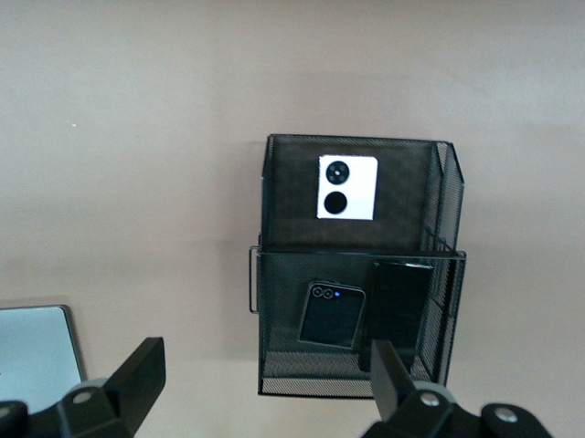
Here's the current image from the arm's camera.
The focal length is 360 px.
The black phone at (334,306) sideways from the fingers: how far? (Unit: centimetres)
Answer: right by 6.3 cm
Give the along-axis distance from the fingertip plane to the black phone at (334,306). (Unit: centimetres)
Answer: 27.1 cm
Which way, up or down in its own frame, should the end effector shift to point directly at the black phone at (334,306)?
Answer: down
